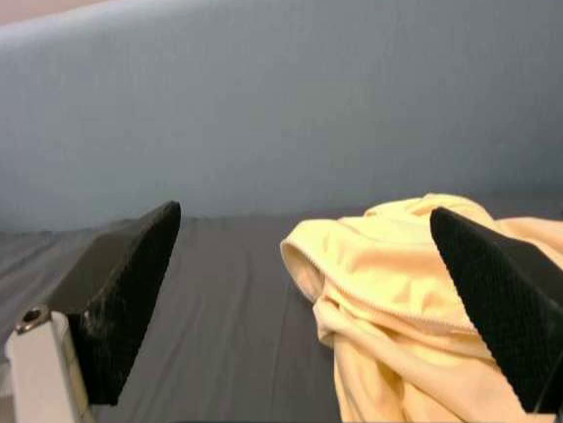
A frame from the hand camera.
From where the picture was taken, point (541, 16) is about 531 millimeters away.
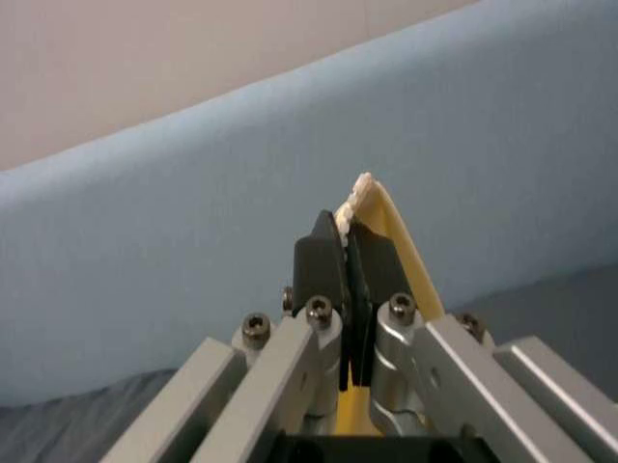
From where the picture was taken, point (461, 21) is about 479 millimeters away.
